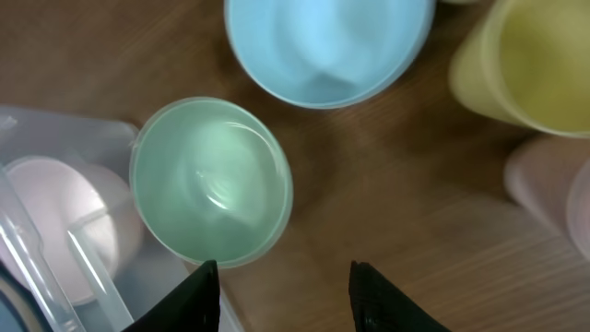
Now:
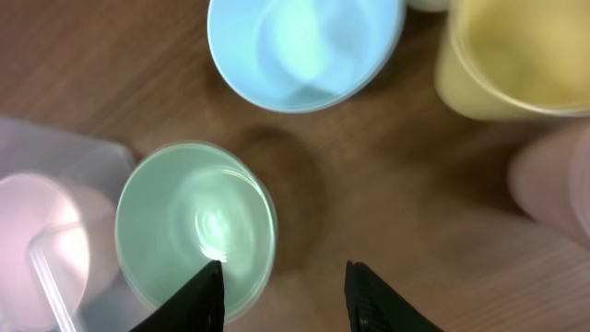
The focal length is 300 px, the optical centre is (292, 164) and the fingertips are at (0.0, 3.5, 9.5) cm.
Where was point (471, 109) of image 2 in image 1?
[481, 107]
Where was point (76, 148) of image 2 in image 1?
[81, 129]
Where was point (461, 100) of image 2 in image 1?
[472, 98]
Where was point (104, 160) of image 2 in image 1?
[111, 140]
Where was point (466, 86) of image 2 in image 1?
[480, 87]
